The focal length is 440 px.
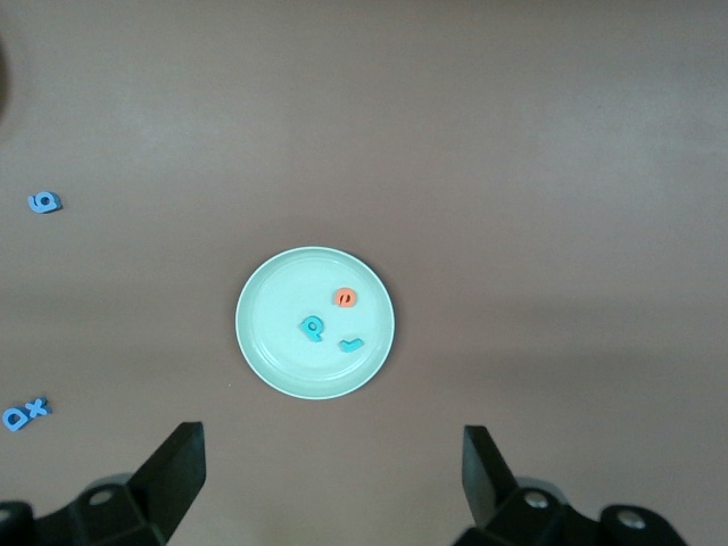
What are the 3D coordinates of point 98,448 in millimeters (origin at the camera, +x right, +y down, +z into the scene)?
(-376, 243, 610)

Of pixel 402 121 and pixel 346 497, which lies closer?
pixel 402 121

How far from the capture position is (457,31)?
1.685ft

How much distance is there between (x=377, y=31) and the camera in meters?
0.514

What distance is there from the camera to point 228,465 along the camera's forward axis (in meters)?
0.611

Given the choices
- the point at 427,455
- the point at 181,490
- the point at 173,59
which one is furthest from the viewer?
the point at 427,455

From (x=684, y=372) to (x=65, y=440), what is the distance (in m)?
0.849

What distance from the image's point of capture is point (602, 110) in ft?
1.728

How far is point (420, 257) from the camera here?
22.02 inches

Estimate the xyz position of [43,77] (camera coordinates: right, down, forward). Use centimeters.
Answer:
(-39.0, -23.8, 52.7)

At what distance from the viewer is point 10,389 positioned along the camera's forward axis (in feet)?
1.954

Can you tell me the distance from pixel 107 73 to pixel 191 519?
1.987ft

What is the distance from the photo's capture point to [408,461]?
0.605 m

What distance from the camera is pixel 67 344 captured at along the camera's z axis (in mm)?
584

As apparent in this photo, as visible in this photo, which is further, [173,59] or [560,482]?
[560,482]

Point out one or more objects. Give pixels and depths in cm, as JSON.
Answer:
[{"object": "pale green plate", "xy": [269, 324], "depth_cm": 57.1}]

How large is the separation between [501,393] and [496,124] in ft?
1.133

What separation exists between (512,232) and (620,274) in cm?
15.1
